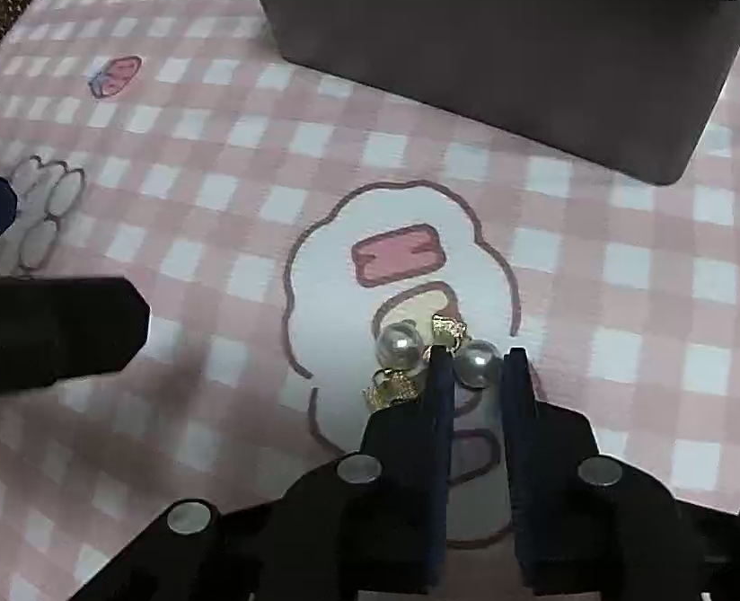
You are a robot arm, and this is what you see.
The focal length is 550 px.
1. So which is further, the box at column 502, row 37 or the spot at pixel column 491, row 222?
The spot at pixel column 491, row 222.
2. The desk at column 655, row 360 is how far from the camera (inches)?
4.8 in.
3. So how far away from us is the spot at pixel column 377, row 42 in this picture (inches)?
5.8 in.
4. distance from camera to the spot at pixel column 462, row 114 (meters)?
0.158 m.
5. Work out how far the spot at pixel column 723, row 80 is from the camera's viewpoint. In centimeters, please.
9.8 cm.
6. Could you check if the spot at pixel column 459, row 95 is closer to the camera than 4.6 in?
No.
